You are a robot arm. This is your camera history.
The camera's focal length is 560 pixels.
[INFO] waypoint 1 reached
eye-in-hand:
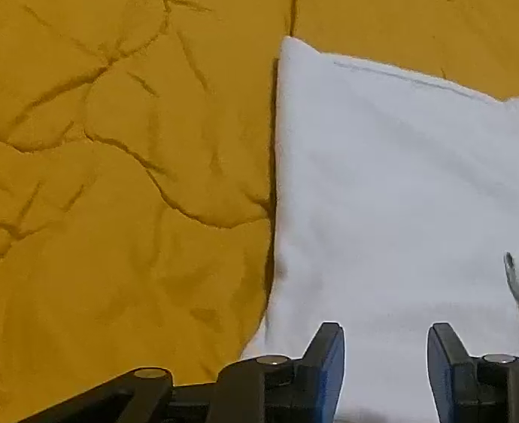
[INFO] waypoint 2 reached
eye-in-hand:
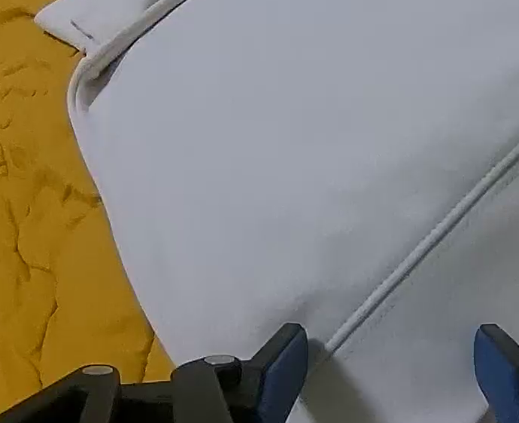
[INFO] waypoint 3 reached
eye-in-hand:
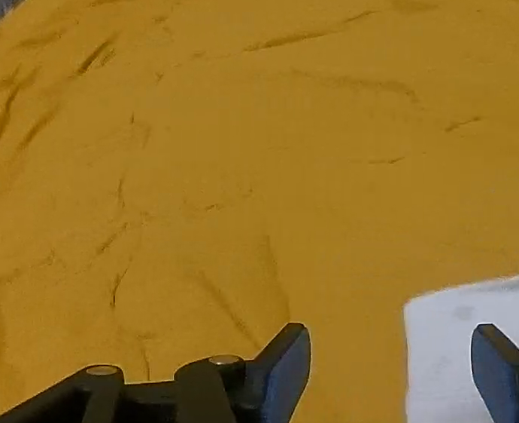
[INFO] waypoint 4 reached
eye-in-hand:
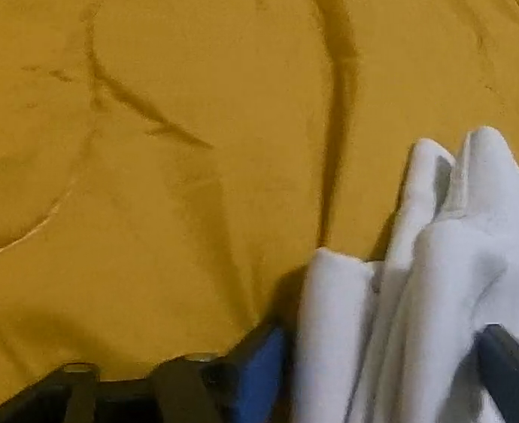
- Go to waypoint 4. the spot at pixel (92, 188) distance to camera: 127 mm
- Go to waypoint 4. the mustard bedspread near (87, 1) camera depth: 149 mm
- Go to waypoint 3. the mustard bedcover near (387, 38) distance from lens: 418 mm
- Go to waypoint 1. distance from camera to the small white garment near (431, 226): 267 mm
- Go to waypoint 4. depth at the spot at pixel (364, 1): 259 mm
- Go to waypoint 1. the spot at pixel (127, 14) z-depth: 299 mm
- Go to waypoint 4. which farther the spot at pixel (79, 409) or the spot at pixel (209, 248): the spot at pixel (209, 248)
